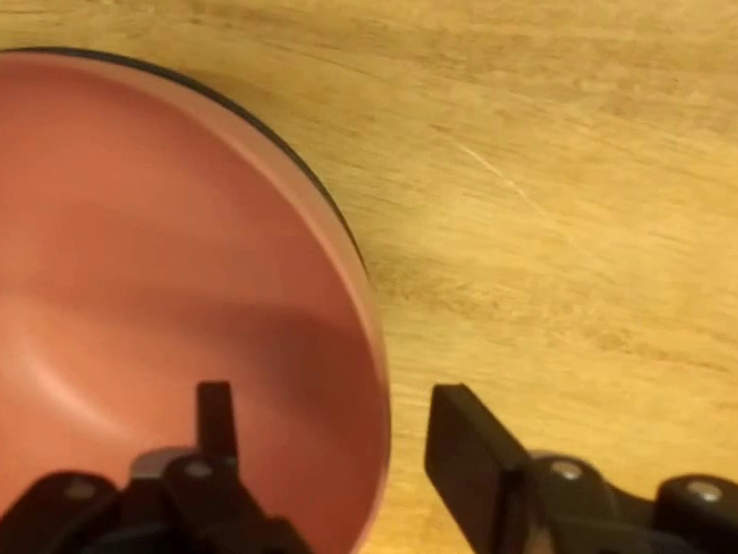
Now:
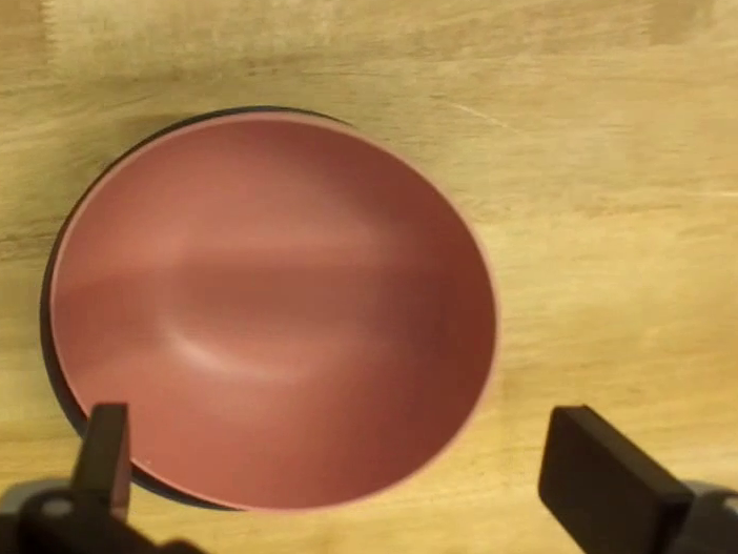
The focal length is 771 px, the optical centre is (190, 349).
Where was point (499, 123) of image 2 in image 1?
[516, 189]
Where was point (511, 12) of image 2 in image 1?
[577, 40]
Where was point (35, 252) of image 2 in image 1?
out of view
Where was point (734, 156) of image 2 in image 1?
out of view
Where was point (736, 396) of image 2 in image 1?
out of view
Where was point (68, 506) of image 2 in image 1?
on the gripper
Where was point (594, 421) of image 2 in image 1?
on the gripper
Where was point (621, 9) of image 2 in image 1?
[732, 82]
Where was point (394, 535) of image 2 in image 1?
out of view
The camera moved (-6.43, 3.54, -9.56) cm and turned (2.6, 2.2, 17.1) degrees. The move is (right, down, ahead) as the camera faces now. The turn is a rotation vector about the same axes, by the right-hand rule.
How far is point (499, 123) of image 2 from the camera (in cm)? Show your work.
Same point in image 1: (516, 189)
Lens distortion: small
With the camera's turn undone = (516, 189) rotated by (-2.6, -2.2, -17.1) degrees = (424, 145)
Disparity in x = 424 - 499 = -75 px
Pixels from centre = 424 - 190 = 234 px
Depth = (focal length * move right - pixels from centre * move ahead) / disparity = (771 * (-6.43) - 234 * (-9.56)) / (-75) = (-4957.53 - (-2237.04)) / (-75) = -2720.49 / (-75) = 36.3 cm
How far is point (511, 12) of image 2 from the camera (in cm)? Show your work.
Same point in image 1: (577, 40)
Lens distortion: small
With the camera's turn undone = (577, 40) rotated by (-2.6, -2.2, -17.1) degrees = (436, -8)
Disparity in x = 436 - 511 = -75 px
Pixels from centre = 436 - 190 = 246 px
Depth = (focal length * move right - pixels from centre * move ahead) / disparity = (771 * (-6.43) - 246 * (-9.56)) / (-75) = (-4957.53 - (-2351.76)) / (-75) = -2605.77 / (-75) = 34.7 cm
